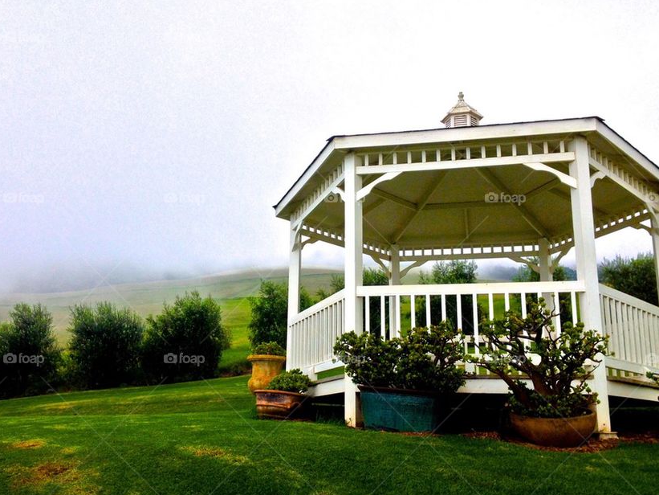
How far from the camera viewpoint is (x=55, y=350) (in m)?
23.0

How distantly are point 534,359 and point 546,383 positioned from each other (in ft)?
2.48

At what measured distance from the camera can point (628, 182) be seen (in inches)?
352

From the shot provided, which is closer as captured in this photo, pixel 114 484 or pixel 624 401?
pixel 114 484

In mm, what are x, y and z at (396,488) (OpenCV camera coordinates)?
(594, 2145, 4817)

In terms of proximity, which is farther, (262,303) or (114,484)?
(262,303)

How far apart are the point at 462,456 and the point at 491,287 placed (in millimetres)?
2535

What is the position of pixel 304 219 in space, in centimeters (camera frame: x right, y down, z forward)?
(-48, -54, 1047)

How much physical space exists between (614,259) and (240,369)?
60.4ft

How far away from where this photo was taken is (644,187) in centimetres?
940

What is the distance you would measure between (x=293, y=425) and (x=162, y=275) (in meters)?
49.8

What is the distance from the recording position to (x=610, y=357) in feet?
23.7

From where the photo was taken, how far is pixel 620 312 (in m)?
7.69

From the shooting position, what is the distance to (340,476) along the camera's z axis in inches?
201

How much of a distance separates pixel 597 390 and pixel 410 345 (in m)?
2.46

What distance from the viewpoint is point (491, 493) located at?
4.66 meters

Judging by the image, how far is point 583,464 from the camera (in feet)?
17.9

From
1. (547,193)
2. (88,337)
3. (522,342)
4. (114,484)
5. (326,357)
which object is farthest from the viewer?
(88,337)

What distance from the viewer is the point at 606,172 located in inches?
315

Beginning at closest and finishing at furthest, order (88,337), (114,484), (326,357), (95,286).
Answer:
(114,484) < (326,357) < (88,337) < (95,286)

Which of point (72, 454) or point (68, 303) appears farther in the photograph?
point (68, 303)

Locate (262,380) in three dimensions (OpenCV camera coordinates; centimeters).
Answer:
(-130, 256, 1039)

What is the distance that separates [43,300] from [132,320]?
19.3ft
